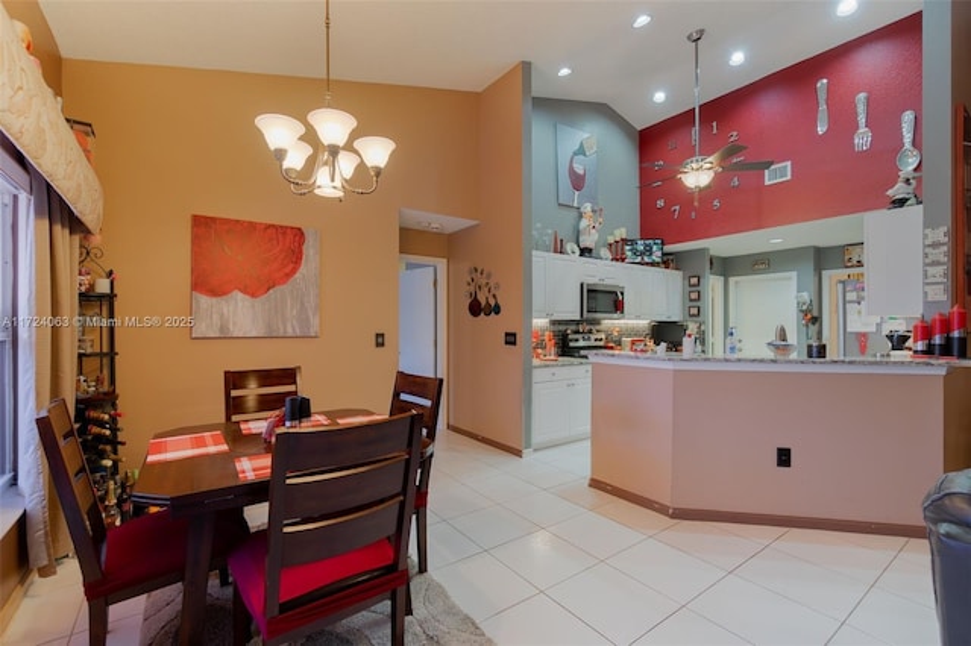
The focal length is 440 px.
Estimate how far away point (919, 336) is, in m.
2.996
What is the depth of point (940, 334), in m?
2.883
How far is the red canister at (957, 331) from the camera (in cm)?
280.7
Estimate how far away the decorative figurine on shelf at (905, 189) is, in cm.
352.9
